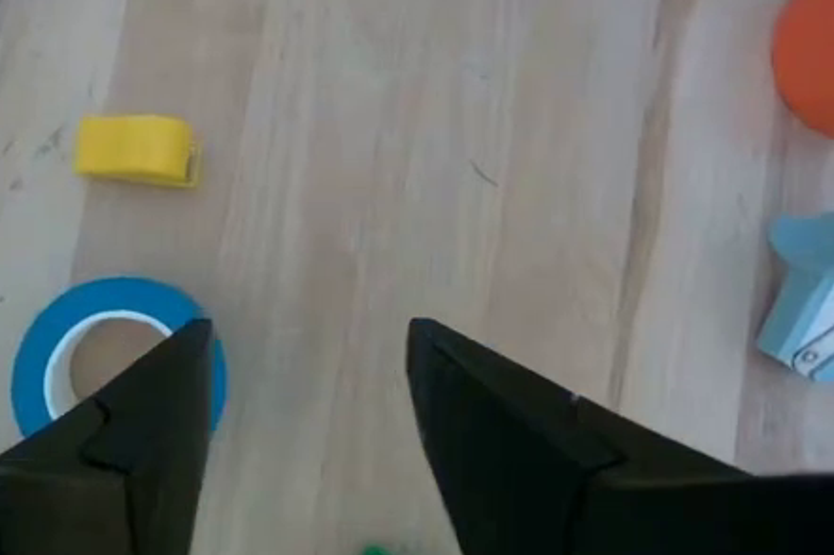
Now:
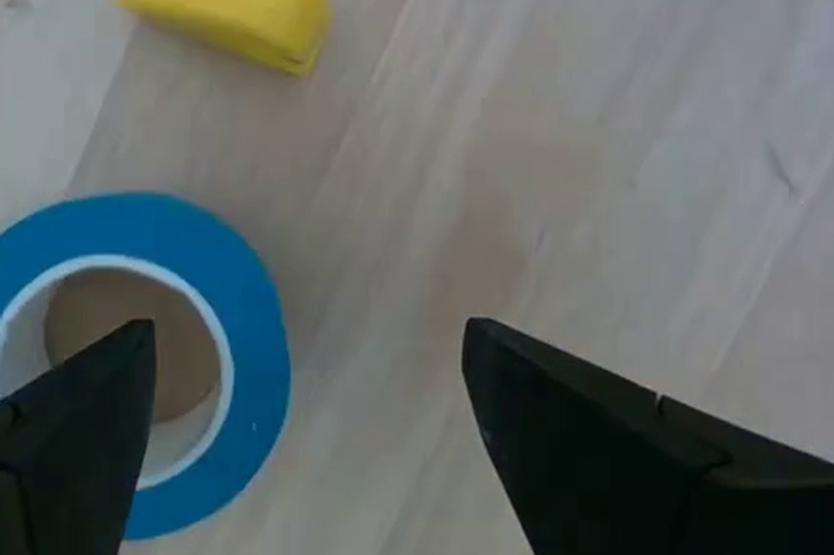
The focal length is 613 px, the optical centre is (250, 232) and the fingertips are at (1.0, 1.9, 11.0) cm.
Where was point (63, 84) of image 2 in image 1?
[52, 225]
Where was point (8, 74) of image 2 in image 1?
[17, 228]
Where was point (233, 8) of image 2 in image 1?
[142, 162]
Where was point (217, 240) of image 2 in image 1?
[163, 293]
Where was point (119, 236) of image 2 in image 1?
[107, 301]
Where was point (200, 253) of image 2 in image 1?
[156, 301]
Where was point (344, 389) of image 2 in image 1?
[264, 375]
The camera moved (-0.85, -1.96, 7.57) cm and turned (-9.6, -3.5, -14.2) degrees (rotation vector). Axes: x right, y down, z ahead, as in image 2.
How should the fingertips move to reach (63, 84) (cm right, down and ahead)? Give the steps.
In image 1: (52, 225)
Lens distortion: small
Corrected for the turn = (52, 225) rotated by (9.6, 3.5, 14.2) degrees = (109, 79)
Parallax in x = 109 - 63 = 46 px
Pixels from centre = 109 - 250 = -141 px
Depth = (focal length * move right - pixels from centre * move ahead) / parallax = (613 * (-0.85) - (-141) * 7.57) / 46 = (-521.05 - (-1067.37)) / 46 = 546.32 / 46 = 11.9 cm
Right of the camera = (x - centre x) * depth / focal length = (63 - 250) * 11.9 / 613 = -3.6 cm
Down from the camera = (y - centre y) * depth / focal length = (84 - 232) * 11.9 / 613 = -2.9 cm
Offset = (right, down, depth) - fingertips = (-3.6, -2.9, 11.9) - (1.0, 1.9, 11.0) = (-4.6, -4.8, 0.9) cm
Would the fingertips close on that exact spot? no
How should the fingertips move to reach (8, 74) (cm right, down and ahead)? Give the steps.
In image 1: (17, 228)
Lens distortion: small
Corrected for the turn = (17, 228) rotated by (9.6, 3.5, 14.2) degrees = (75, 73)
Parallax in x = 75 - 8 = 67 px
Pixels from centre = 75 - 250 = -175 px
Depth = (focal length * move right - pixels from centre * move ahead) / parallax = (613 * (-0.85) - (-175) * 7.57) / 67 = (-521.05 - (-1324.75)) / 67 = 803.7 / 67 = 12.0 cm
Right of the camera = (x - centre x) * depth / focal length = (8 - 250) * 12.0 / 613 = -4.7 cm
Down from the camera = (y - centre y) * depth / focal length = (74 - 232) * 12.0 / 613 = -3.1 cm
Offset = (right, down, depth) - fingertips = (-4.7, -3.1, 12.0) - (1.0, 1.9, 11.0) = (-5.7, -5.0, 1.0) cm
Would the fingertips close on that exact spot? no
